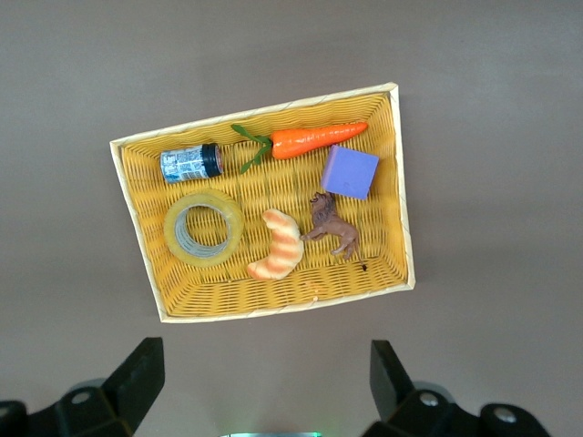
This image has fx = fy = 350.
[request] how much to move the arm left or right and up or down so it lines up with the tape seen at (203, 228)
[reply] 0.126 m left; 0.002 m up.
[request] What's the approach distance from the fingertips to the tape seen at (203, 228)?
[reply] 0.390 m.
